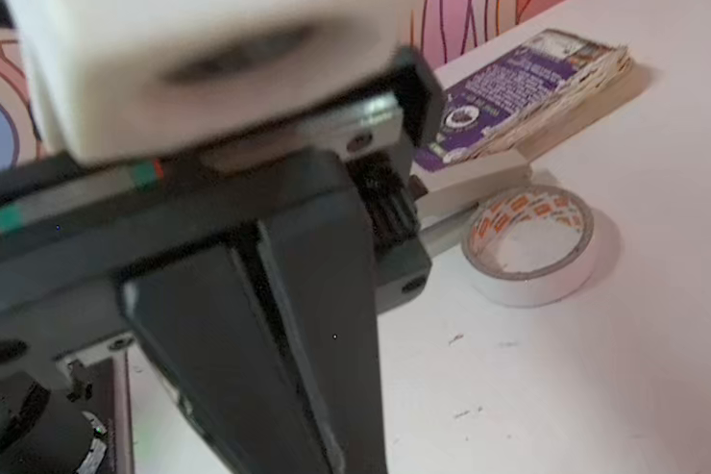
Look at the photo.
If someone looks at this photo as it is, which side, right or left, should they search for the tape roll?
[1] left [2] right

2

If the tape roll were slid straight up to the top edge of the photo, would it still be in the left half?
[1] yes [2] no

2

